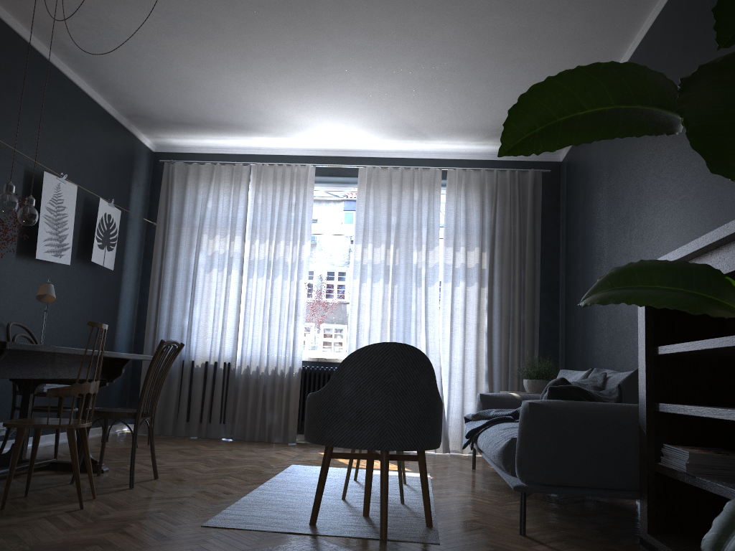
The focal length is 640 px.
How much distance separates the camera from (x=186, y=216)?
6.56 metres

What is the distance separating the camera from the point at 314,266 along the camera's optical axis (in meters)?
6.74

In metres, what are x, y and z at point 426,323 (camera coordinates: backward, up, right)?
(-6.11, -0.36, 0.57)

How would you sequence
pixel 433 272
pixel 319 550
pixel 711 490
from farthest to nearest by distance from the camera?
pixel 433 272 > pixel 319 550 > pixel 711 490

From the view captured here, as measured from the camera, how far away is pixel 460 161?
259 inches

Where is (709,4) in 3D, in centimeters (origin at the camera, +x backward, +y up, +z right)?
(-318, 141, 171)

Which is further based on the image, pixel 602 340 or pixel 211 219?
pixel 211 219

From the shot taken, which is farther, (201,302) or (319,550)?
(201,302)

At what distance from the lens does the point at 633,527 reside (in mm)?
3108

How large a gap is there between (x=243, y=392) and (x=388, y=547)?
392 cm

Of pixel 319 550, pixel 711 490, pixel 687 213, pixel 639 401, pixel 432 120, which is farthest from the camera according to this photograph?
pixel 432 120

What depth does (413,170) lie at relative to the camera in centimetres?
636

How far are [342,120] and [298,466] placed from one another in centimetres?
312

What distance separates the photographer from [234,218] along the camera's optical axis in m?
6.45

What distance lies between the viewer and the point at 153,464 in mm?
3742

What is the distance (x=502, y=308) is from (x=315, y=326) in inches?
73.6

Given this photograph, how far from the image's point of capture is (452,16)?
413 cm

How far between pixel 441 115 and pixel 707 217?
2.97 metres

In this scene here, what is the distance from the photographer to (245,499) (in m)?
3.27

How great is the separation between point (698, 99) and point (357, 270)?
18.6ft

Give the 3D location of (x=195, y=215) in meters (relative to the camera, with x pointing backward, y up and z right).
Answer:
(-6.54, 0.72, -1.77)

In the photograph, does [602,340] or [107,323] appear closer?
[602,340]

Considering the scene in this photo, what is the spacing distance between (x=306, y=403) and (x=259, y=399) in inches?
132
